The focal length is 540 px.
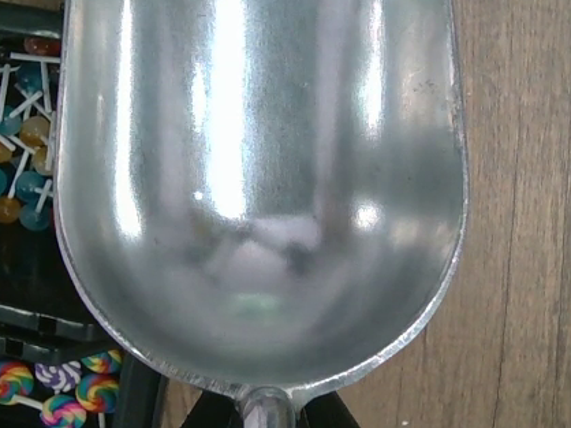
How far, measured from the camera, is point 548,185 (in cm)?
26.1

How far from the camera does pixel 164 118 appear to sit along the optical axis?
9.1 centimetres

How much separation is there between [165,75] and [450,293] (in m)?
0.225

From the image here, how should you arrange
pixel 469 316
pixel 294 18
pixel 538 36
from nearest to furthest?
pixel 294 18 < pixel 538 36 < pixel 469 316

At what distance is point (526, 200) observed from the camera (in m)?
0.264

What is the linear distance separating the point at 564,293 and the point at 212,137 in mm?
247

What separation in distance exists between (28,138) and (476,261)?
0.228 m

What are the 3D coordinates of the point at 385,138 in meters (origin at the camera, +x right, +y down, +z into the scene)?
(0.017, -0.013, 0.091)

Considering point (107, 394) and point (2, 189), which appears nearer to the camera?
point (2, 189)

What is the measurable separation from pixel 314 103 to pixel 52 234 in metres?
0.212

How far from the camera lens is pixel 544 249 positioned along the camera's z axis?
0.888 ft

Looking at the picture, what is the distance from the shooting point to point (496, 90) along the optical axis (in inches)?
9.81

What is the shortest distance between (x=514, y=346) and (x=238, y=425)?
253mm

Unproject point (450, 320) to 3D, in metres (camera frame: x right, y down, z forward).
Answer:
(0.086, 0.055, 0.284)

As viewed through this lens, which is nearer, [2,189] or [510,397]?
[2,189]

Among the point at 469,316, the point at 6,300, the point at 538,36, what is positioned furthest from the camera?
the point at 469,316

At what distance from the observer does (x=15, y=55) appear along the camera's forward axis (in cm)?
22.1

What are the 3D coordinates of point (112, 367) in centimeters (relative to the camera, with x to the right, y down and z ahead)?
(-9.4, 8.3, 28.9)

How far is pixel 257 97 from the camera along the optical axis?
9.4 cm

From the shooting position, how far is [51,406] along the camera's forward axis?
0.297m

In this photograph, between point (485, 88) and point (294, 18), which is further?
point (485, 88)

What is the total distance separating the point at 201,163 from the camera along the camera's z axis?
91 mm
